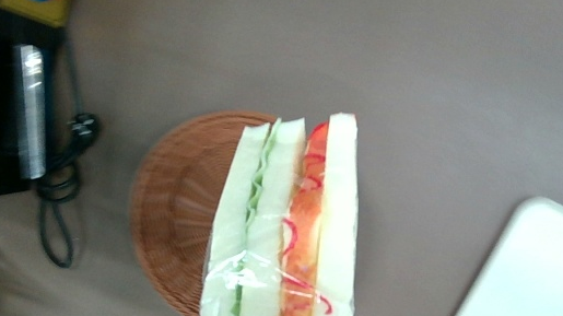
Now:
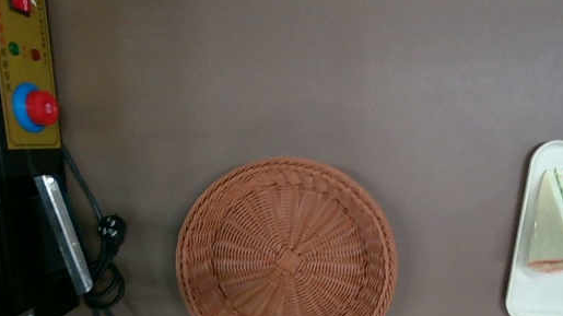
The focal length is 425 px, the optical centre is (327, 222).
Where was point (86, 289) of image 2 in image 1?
[36, 175]
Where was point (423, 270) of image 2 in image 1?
[375, 280]
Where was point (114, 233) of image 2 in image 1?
[86, 132]
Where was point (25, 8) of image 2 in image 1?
out of view
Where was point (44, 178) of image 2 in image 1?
[29, 49]
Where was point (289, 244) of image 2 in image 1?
hidden
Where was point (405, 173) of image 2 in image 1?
[391, 178]
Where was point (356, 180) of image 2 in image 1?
hidden
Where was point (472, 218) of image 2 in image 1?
[441, 246]
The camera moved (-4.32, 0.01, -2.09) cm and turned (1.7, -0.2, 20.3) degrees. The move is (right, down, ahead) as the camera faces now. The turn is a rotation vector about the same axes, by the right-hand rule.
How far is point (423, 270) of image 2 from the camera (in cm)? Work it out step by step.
Match in image 1: (375, 280)
Lens distortion: small
Without the rotation = (375, 280) rotated by (-1.7, 0.2, -20.3) degrees = (396, 272)
Disparity in x = 396 − 423 = -27 px
Pixels from centre = 396 − 327 = 69 px
Depth = (focal length × move right − pixels from centre × move ahead) / disparity = (425 × (-4.32) − 69 × (-2.09)) / (-27) = (-1836 − (-144.21)) / (-27) = -1691.79 / (-27) = 62.7 cm
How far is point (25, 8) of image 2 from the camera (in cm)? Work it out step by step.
Match in image 1: out of view, so can't triangulate
Depth ≈ 50.7 cm
